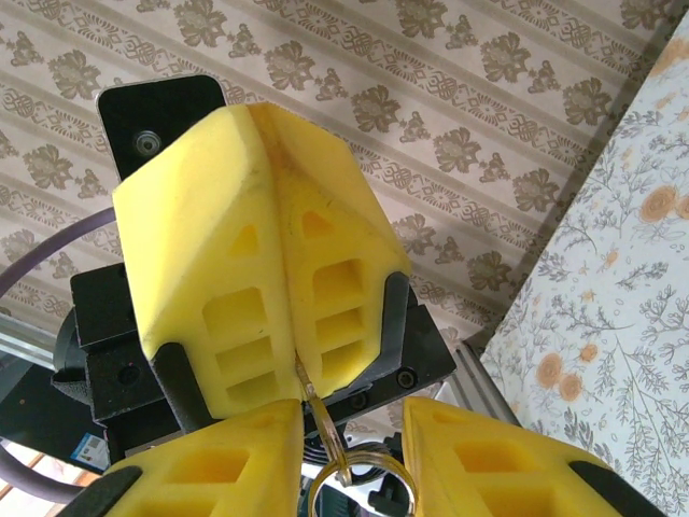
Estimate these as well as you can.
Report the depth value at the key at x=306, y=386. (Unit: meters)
0.08
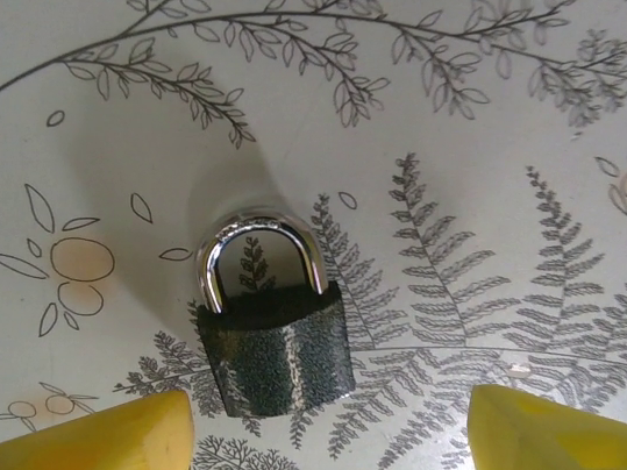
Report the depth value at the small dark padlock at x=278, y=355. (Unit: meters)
0.10
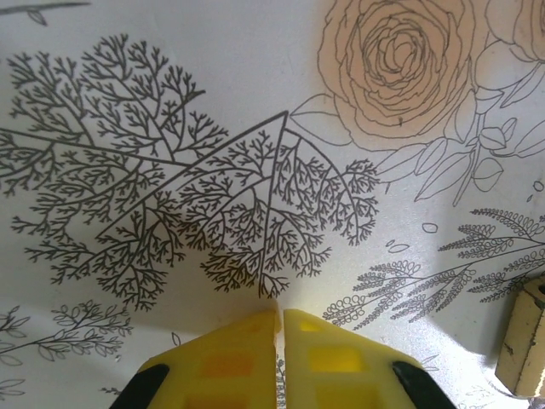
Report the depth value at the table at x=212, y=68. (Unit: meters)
0.07
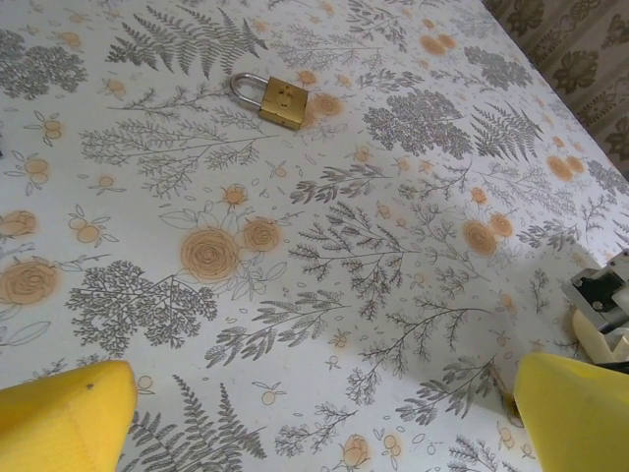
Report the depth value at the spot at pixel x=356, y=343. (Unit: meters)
0.28
